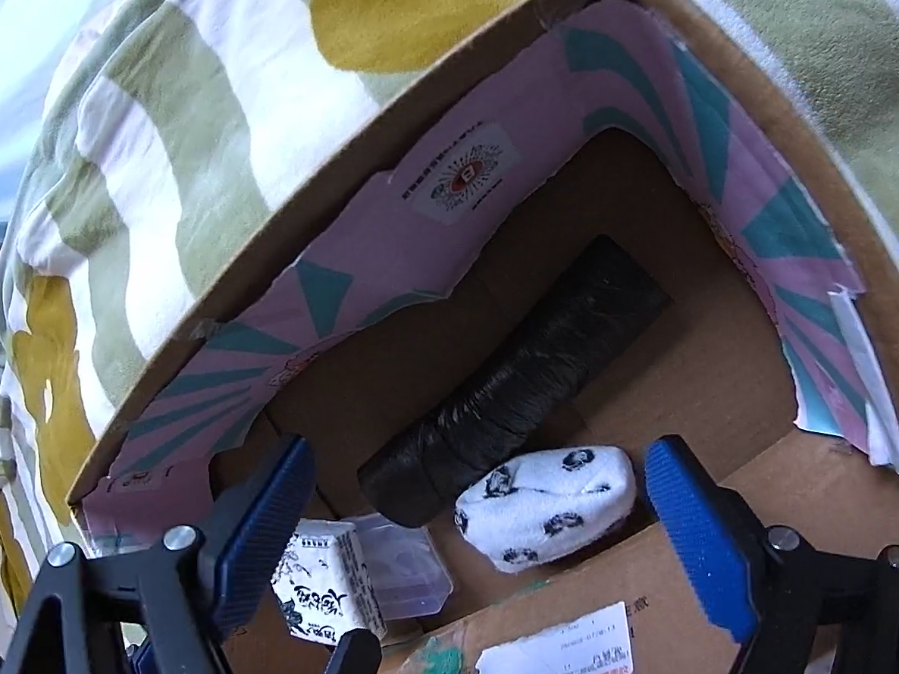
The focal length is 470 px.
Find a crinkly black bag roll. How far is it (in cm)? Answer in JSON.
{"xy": [604, 299], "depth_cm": 15.3}
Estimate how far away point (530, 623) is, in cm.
15.5
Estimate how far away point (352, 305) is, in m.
0.15
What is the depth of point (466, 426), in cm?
17.3
